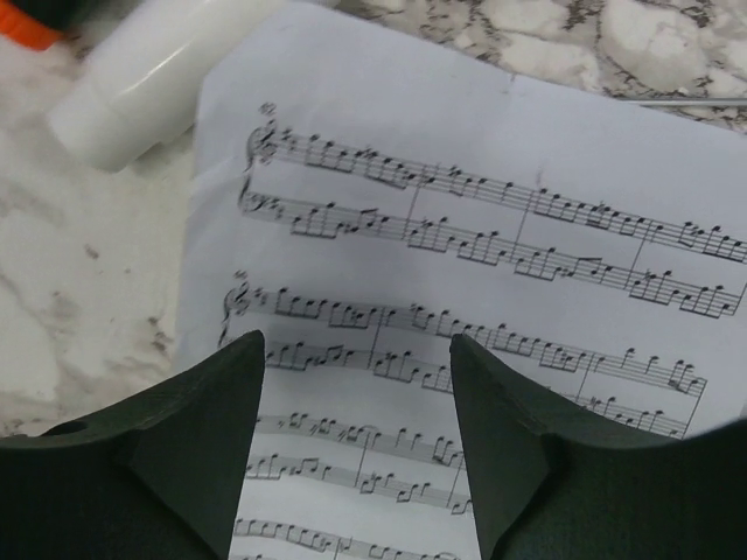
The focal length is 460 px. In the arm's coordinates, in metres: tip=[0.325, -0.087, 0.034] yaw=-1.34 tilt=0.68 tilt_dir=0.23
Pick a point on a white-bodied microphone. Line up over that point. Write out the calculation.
White-bodied microphone: at (152, 70)
Where the gripper would land: (359, 324)
Offset right in the picture ≈ -0.055 m
Offset up in the picture ≈ 0.082 m
Picture right, in the arm's axes = (cos(yaw), sin(yaw)) = (cos(-1.34), sin(-1.34)) = (0.229, -0.973)
Picture up, in the arm's axes = (-sin(yaw), cos(yaw)) = (0.973, 0.229)
Move = offset right × picture right + offset up × picture up = -0.055 × (0.229, -0.973) + 0.082 × (0.973, 0.229) = (0.067, 0.072) m
New position = tip + move = (0.325, -0.087) + (0.067, 0.072) = (0.392, -0.015) m
Length of the move = √(0.067² + 0.072²) = 0.098 m
Lined up to begin with (within 0.02 m)? 0.098 ≥ 0.02, so no
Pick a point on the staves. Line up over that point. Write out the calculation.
Staves: at (481, 249)
Where the gripper would land: (359, 324)
Offset right in the picture ≈ 0.045 m
Offset up in the picture ≈ 0.029 m
Picture right, in the arm's axes = (cos(yaw), sin(yaw)) = (cos(-1.34), sin(-1.34)) = (0.229, -0.973)
Picture up, in the arm's axes = (-sin(yaw), cos(yaw)) = (0.973, 0.229)
Move = offset right × picture right + offset up × picture up = 0.045 × (0.229, -0.973) + 0.029 × (0.973, 0.229) = (0.039, -0.037) m
New position = tip + move = (0.325, -0.087) + (0.039, -0.037) = (0.364, -0.124) m
Length of the move = √(0.039² + (-0.037)²) = 0.054 m
Lined up to begin with (within 0.02 m)? 0.054 ≥ 0.02, so no
